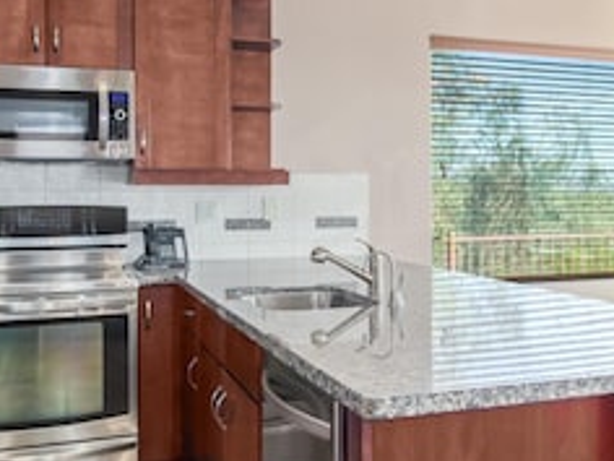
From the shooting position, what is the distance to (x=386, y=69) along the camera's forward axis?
4.23 metres

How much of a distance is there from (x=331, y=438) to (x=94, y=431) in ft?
6.11

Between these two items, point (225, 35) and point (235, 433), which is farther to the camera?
point (225, 35)

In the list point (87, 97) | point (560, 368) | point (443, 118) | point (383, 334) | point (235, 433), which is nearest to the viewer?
point (560, 368)

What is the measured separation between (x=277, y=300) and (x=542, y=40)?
8.82 ft

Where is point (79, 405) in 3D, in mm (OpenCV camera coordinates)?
(-892, 670, 3207)

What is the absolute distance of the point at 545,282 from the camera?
15.9ft

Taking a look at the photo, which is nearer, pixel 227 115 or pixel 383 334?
pixel 383 334

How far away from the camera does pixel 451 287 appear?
276cm

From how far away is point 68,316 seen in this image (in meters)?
3.11

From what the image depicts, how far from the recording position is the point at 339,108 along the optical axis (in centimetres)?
416

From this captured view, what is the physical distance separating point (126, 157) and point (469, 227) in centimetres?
215

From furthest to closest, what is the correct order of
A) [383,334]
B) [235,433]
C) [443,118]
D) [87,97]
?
[443,118] → [87,97] → [235,433] → [383,334]

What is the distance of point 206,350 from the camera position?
9.47ft

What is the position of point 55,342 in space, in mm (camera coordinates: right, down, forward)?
(-970, 418, 3128)

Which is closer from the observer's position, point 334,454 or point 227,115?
point 334,454

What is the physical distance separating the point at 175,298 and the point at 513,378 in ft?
6.71

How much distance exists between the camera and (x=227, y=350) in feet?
8.25

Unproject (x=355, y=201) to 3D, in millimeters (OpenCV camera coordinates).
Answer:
(267, -169, 4201)

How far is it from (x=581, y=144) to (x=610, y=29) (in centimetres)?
76

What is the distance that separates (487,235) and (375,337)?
2.90 metres

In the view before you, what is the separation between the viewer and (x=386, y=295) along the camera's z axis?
234cm

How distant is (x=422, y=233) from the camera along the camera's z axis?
173 inches
